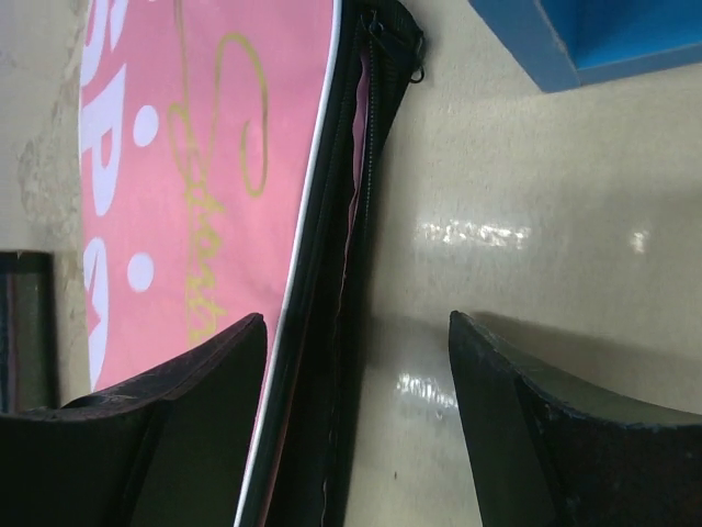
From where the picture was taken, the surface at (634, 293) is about 4.7 in away.
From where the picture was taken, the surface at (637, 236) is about 4.7 in away.
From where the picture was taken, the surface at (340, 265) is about 6.6 in away.
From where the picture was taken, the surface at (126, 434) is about 2.4 in away.
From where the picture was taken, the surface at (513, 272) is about 5.5 in away.
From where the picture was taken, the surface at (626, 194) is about 4.8 in away.
